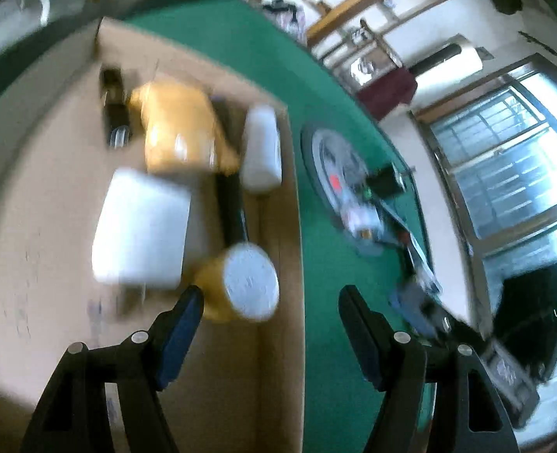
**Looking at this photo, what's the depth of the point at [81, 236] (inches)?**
3.6 inches

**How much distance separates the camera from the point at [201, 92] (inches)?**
5.8 inches

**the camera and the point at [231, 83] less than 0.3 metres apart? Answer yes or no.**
Yes

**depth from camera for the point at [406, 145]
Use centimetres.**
162.8 centimetres

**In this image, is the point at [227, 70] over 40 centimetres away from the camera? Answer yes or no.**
No

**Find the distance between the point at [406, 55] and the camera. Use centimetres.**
143.2 centimetres

